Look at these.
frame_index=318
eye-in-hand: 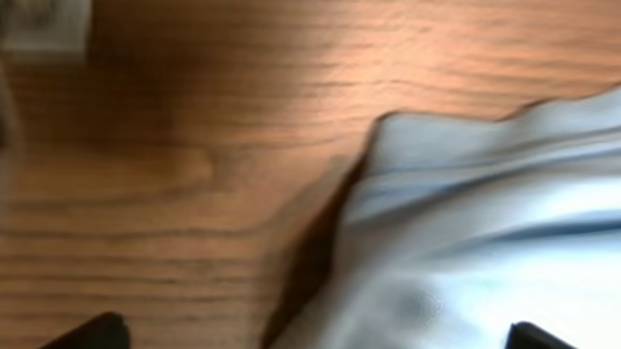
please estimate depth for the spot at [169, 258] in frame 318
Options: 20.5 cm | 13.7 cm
13.7 cm
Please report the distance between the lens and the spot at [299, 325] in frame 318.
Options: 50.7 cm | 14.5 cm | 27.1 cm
14.5 cm
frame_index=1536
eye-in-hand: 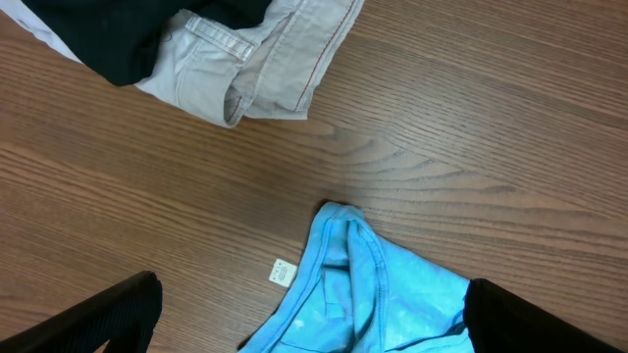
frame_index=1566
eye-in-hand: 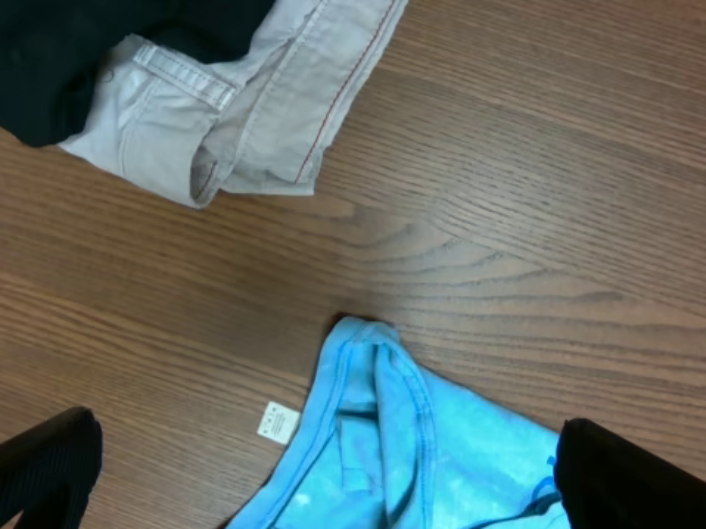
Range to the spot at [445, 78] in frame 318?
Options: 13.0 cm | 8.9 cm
13.0 cm
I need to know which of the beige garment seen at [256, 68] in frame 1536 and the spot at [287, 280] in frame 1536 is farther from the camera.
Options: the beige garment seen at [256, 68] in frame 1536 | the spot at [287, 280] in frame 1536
the spot at [287, 280] in frame 1536
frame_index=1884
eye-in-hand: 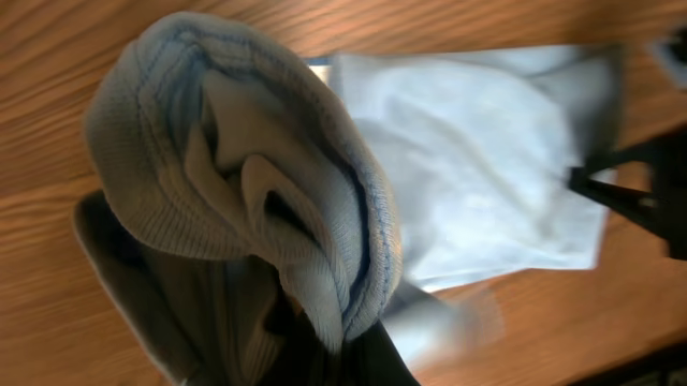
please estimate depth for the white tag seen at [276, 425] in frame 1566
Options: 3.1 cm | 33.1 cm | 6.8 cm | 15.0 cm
33.1 cm
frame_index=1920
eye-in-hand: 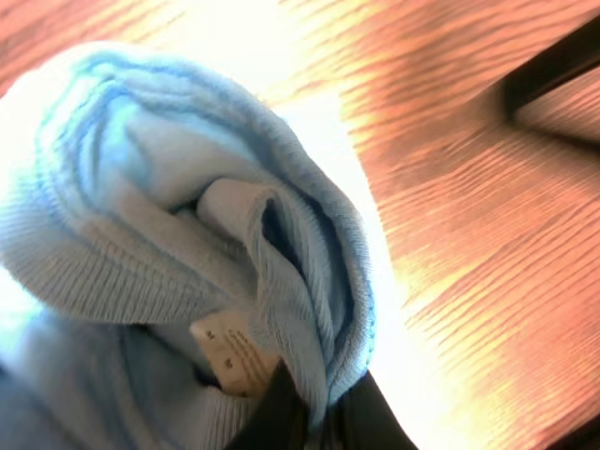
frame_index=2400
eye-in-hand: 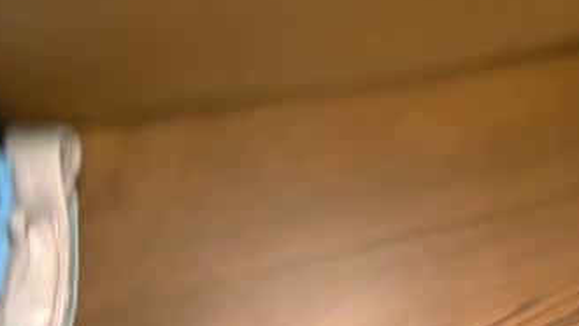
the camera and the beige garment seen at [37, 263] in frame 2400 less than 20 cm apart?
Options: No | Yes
No
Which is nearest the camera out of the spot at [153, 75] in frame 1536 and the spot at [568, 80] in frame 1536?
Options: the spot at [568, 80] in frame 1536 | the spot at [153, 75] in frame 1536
the spot at [153, 75] in frame 1536
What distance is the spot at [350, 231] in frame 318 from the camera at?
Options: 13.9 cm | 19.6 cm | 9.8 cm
13.9 cm
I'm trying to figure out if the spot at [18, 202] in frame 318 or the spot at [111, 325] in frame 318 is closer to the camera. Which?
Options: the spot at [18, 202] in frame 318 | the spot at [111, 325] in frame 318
the spot at [111, 325] in frame 318
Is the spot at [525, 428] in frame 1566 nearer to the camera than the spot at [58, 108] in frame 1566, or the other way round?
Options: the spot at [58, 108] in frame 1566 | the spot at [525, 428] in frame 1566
the spot at [58, 108] in frame 1566
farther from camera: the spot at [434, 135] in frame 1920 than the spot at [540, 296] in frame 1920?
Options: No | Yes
No
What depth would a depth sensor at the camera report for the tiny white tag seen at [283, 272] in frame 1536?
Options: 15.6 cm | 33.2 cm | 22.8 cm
33.2 cm
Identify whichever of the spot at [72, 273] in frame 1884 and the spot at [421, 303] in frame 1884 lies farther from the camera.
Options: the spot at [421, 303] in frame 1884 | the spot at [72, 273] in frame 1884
the spot at [421, 303] in frame 1884
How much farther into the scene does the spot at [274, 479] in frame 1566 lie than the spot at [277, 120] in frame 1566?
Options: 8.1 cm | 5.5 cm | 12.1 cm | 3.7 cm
12.1 cm
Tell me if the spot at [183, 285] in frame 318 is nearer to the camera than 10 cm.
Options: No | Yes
No
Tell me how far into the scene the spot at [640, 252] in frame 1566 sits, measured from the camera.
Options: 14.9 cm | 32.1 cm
32.1 cm
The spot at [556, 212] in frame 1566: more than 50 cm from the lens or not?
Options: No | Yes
No
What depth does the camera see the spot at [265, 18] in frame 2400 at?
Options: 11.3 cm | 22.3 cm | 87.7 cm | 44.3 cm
44.3 cm
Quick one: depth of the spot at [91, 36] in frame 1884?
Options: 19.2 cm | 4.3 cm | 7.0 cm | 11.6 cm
19.2 cm
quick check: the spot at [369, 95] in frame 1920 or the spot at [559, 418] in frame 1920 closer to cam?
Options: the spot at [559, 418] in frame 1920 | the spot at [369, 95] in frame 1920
the spot at [369, 95] in frame 1920
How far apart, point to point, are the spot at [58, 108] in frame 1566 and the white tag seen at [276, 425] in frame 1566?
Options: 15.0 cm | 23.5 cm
23.5 cm
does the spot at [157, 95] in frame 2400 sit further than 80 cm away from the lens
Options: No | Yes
No
